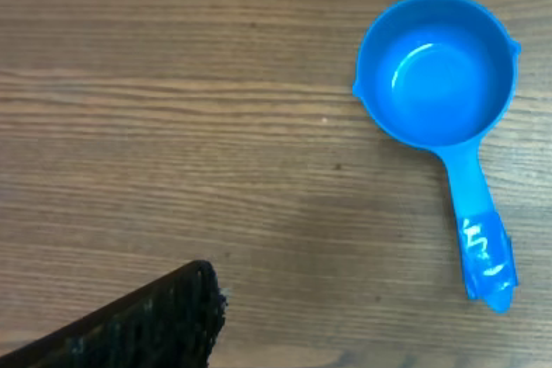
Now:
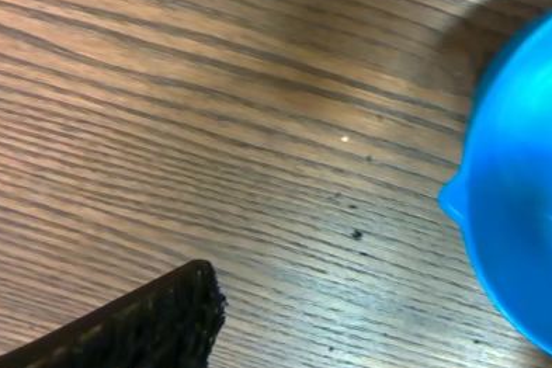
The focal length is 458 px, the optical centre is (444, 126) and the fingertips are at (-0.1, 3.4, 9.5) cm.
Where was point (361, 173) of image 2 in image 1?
[335, 134]
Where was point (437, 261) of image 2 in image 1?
[381, 171]
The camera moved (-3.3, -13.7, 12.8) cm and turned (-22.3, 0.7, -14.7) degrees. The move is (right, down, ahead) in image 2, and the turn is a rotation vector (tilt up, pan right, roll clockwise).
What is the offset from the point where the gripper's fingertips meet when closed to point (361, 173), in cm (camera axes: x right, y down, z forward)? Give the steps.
In image 1: (335, 134)
Lens distortion: small
Without the rotation = (335, 134) rotated by (22.3, -0.7, 14.7) degrees = (345, -83)
Parallax in y = -83 - 173 = -256 px
Pixels from centre = -83 - 126 = -209 px
Depth = (focal length * move down - pixels from centre * move ahead) / parallax = (458 * (-13.7) - (-209) * 12.8) / (-256) = (-6274.6 - (-2675.2)) / (-256) = -3599.4 / (-256) = 14.1 cm
Right of the camera = (x - centre x) * depth / focal length = (361 - 444) * 14.1 / 458 = -2.6 cm
Down from the camera = (y - centre y) * depth / focal length = (173 - 126) * 14.1 / 458 = 1.4 cm
Offset = (right, down, depth) - fingertips = (-2.6, 1.4, 14.1) - (-0.1, 3.4, 9.5) = (-2.5, -2.0, 4.6) cm
Between the fingers? no
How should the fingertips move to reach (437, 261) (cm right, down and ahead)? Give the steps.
In image 1: (381, 171)
Lens distortion: small
Without the rotation = (381, 171) rotated by (22.3, -0.7, 14.7) degrees = (386, -29)
Parallax in y = -29 - 261 = -290 px
Pixels from centre = -29 - 126 = -155 px
Depth = (focal length * move down - pixels from centre * move ahead) / parallax = (458 * (-13.7) - (-155) * 12.8) / (-290) = (-6274.6 - (-1984)) / (-290) = -4290.6 / (-290) = 14.8 cm
Right of the camera = (x - centre x) * depth / focal length = (437 - 444) * 14.8 / 458 = -0.2 cm
Down from the camera = (y - centre y) * depth / focal length = (261 - 126) * 14.8 / 458 = 4.4 cm
Offset = (right, down, depth) - fingertips = (-0.2, 4.4, 14.8) - (-0.1, 3.4, 9.5) = (-0.1, 1.0, 5.3) cm
Between the fingers? no
